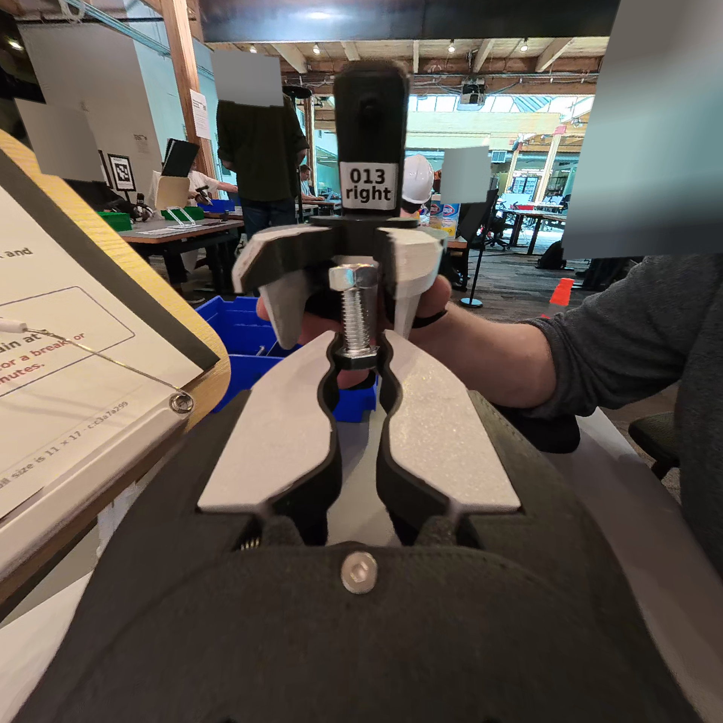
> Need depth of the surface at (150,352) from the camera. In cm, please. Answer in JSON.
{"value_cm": 18.0}
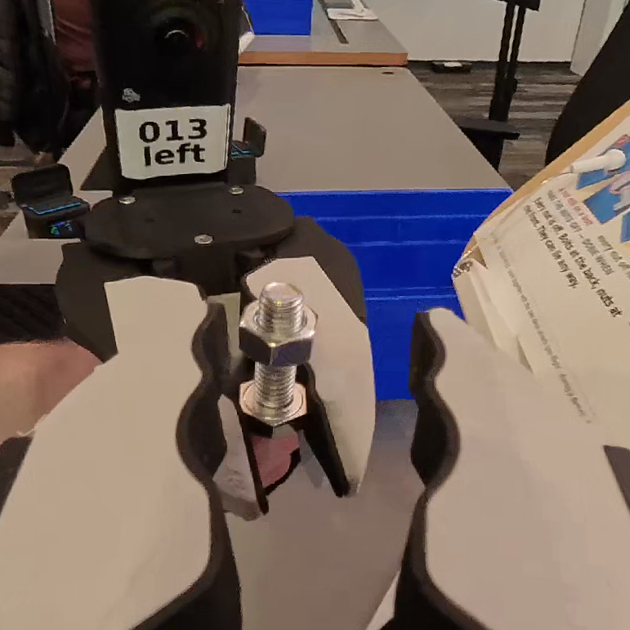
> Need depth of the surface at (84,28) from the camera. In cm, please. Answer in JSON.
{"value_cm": 209.1}
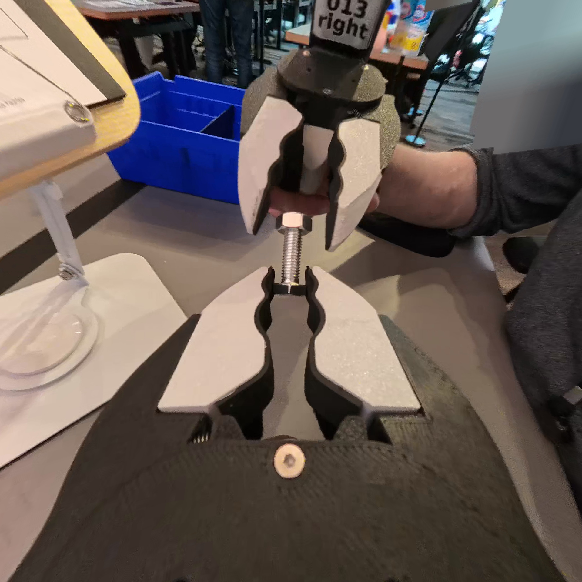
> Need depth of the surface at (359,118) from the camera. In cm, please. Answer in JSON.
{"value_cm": 15.1}
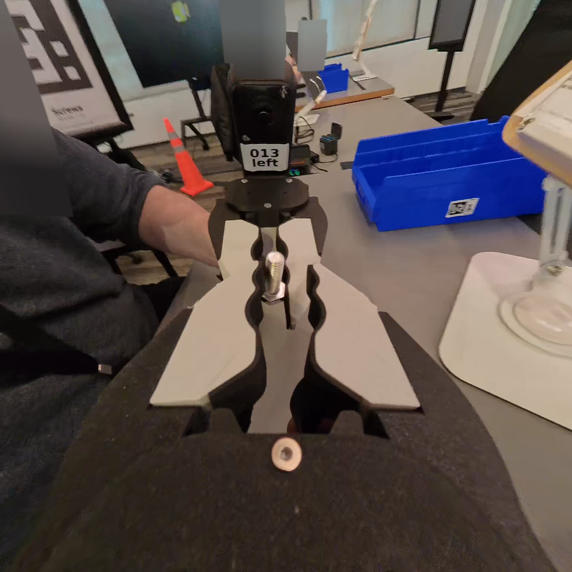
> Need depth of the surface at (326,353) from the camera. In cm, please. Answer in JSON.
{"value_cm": 7.6}
